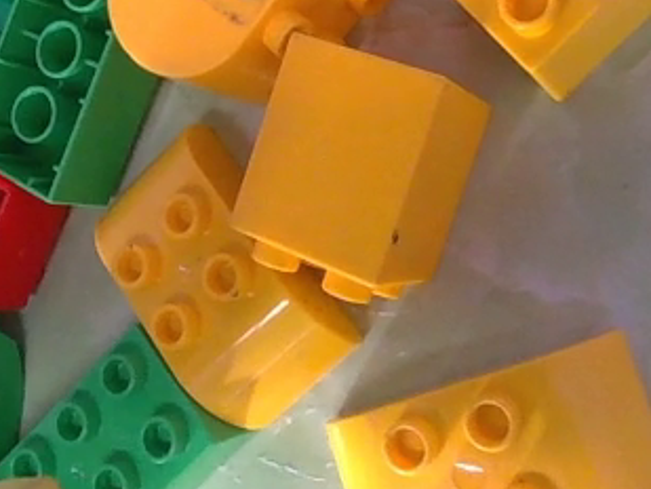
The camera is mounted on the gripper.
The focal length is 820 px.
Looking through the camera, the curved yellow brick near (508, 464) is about 14.3 cm away.
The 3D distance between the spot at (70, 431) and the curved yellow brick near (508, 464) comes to 9.6 cm.
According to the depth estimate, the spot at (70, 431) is 18.4 cm from the camera.
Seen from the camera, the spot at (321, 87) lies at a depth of 14.7 cm.
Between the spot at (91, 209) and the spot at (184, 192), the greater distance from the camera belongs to the spot at (91, 209).
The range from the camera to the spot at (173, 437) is 16.9 cm.
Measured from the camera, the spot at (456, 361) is 16.8 cm away.
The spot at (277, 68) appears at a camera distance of 16.6 cm.
